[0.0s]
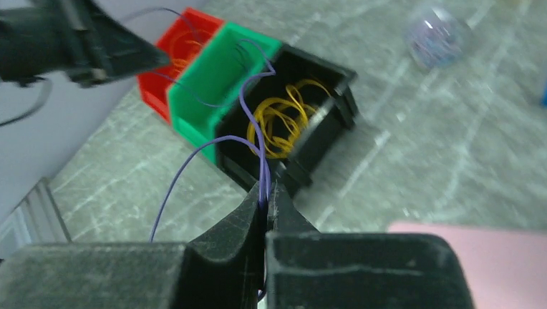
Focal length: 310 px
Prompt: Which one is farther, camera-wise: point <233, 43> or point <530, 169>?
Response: point <233, 43>

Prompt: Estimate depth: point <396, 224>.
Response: 12.8in

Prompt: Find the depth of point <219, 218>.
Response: 16.8in

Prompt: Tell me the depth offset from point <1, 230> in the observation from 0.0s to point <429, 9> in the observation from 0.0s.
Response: -11.2in

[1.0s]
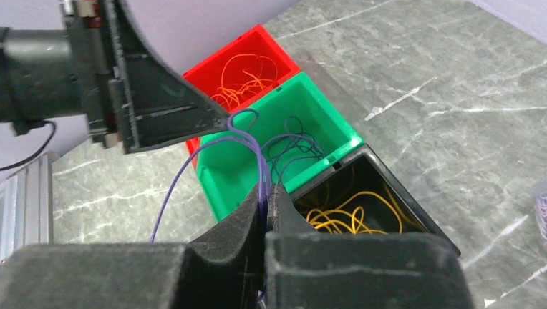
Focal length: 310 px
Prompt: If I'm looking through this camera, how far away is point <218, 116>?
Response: 9.8in

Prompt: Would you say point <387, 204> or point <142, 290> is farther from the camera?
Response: point <387, 204>

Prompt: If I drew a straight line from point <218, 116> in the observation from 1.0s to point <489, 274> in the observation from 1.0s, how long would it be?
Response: 10.9in

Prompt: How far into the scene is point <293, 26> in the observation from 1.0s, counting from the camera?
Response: 20.4in

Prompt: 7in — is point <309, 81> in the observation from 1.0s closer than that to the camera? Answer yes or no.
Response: no

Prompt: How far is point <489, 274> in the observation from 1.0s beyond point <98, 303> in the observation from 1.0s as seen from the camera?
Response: 9.6in

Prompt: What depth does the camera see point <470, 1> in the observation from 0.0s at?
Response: 15.6in

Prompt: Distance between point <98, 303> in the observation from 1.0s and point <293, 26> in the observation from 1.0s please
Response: 21.3in

